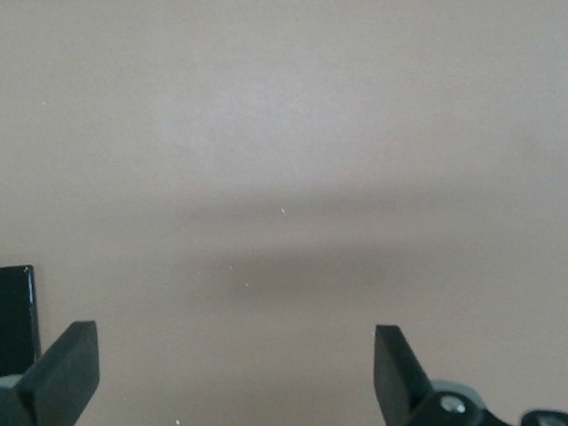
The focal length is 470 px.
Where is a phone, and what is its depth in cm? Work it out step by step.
Position in the image: (4, 323)
Edges: (1, 268), (9, 374)
Size in the image = √((9 − 1)² + (374 − 268)²) = 106 px
True size ≈ 12.8 cm
Depth = focal length × true size / size in the image = 470 × 12.8 / 106 = 56.8 cm
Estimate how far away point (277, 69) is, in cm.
54.6
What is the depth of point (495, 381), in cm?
55.5
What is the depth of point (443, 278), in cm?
55.2
